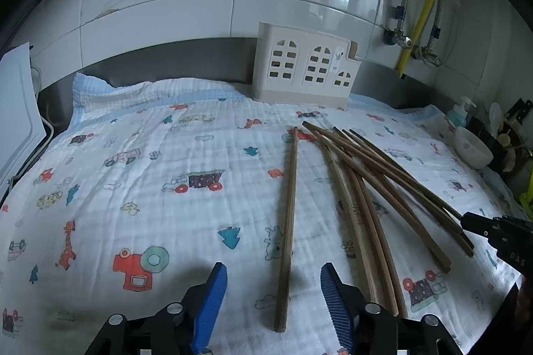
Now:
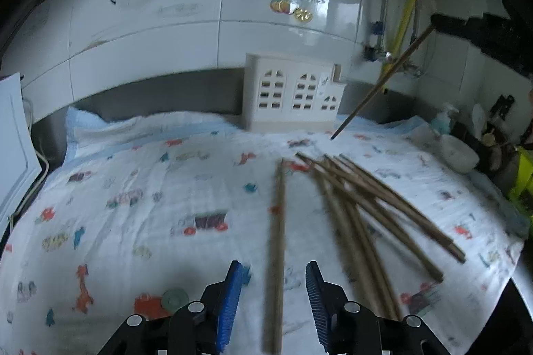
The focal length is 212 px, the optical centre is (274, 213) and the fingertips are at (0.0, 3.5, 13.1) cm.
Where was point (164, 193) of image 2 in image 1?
[162, 152]
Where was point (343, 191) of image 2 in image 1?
[351, 164]
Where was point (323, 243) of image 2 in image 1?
[322, 212]
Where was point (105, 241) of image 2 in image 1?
[96, 197]
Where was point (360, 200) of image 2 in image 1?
[367, 175]
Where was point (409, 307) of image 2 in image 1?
[411, 294]
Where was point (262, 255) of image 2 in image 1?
[254, 217]
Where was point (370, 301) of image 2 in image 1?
[369, 280]
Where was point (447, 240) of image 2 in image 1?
[455, 230]
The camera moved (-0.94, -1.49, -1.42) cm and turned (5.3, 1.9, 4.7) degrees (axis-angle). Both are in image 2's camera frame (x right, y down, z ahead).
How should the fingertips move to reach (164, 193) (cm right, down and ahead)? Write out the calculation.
Match in image 1: (162, 152)
Lens distortion: too large to triangulate
Depth ≈ 21.7 cm
Right of the camera ≈ -12.5 cm
Down from the camera ≈ -2.3 cm
From the fingertips = (right, down, depth) - fingertips = (-12.5, -2.3, 21.7) - (0.0, 3.5, 13.1) = (-12.5, -5.8, 8.6) cm
Between the fingers? no
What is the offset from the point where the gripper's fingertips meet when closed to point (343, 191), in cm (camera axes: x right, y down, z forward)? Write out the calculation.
Match in image 1: (351, 164)
Lens distortion: too large to triangulate
Depth ≈ 23.9 cm
Right of the camera ≈ 8.2 cm
Down from the camera ≈ -2.6 cm
From the fingertips = (right, down, depth) - fingertips = (8.2, -2.6, 23.9) - (0.0, 3.5, 13.1) = (8.2, -6.1, 10.8) cm
Between the fingers? no
